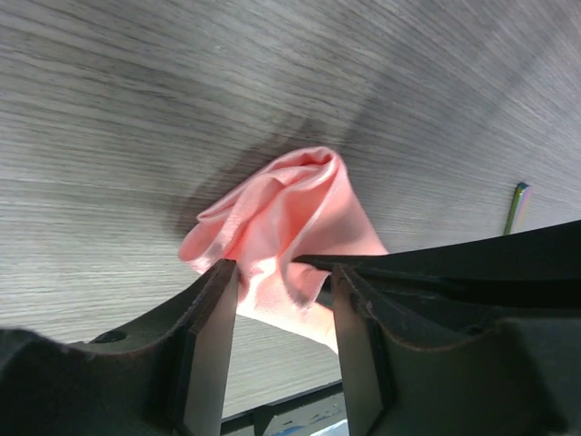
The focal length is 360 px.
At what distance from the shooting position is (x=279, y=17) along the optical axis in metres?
0.118

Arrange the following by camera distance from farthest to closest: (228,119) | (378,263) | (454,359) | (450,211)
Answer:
(450,211)
(378,263)
(228,119)
(454,359)

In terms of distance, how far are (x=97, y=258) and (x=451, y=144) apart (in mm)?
200

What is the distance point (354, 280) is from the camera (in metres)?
0.115

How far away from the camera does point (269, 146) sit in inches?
5.95

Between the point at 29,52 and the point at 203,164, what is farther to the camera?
the point at 203,164

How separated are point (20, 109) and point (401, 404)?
0.119 m

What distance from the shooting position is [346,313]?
4.14 inches

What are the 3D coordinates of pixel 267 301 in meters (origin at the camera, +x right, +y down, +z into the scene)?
(-0.010, 0.037, 0.162)

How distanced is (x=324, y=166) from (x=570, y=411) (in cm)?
13.0

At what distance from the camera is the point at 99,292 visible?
0.513 feet

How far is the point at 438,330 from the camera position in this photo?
7.0 centimetres

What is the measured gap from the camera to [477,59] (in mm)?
179

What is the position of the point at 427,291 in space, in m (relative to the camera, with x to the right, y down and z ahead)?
(0.056, 0.030, 0.147)

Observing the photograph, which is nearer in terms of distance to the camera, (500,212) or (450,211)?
(450,211)

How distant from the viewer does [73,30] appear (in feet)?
0.309

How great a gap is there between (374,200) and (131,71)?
0.494 ft

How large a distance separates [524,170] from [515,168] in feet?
0.064

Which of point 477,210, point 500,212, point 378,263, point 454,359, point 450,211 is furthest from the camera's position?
point 500,212

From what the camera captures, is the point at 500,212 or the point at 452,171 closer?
the point at 452,171

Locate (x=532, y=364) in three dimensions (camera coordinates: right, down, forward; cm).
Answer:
(2.2, 1.3, 3.2)

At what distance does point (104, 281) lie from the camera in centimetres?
15.4

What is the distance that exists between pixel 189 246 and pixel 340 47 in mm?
102
